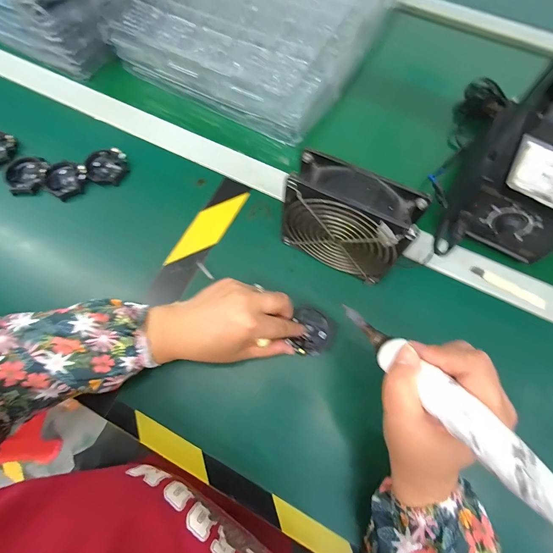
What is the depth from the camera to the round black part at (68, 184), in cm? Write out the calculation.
Edges: (44, 180), (88, 180)
True size across the line of sight ≈ 5.6 cm
Size in the image = 88 - 44 = 44 px
Focal length ≈ 310 px
Distance from the camera = focal length · true size / size in the image = 310 · 5.6 / 44 = 39.5 cm
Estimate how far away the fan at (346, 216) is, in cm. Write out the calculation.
Edges: (286, 182), (417, 234)
True size across the line of sight ≈ 14.1 cm
Size in the image = √((417 - 286)² + (234 - 182)²) = 141 px
Distance from the camera = focal length · true size / size in the image = 310 · 14.1 / 141 = 31.0 cm
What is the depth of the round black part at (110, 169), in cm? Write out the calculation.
Edges: (85, 166), (129, 166)
True size across the line of sight ≈ 5.7 cm
Size in the image = 129 - 85 = 44 px
Distance from the camera = focal length · true size / size in the image = 310 · 5.7 / 44 = 40.2 cm
